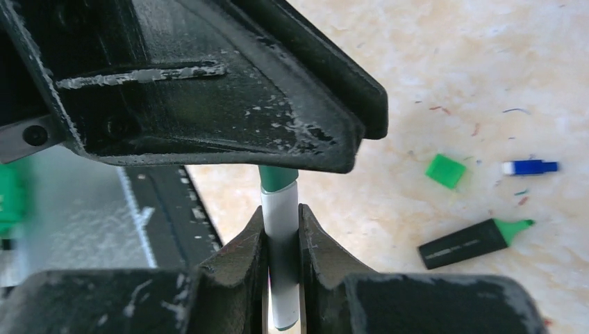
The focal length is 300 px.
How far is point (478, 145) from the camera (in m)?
0.296
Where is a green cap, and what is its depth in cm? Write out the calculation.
Location: (444, 170)
Endpoints: (438, 182), (451, 160)
Span in the image = √((451 - 438)² + (182 - 160)²) = 26 px
True span ≈ 2.5 cm
Depth = focal length · true span / span in the image = 300 · 2.5 / 26 = 28.8 cm
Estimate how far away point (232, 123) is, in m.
0.075
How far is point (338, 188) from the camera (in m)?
0.356
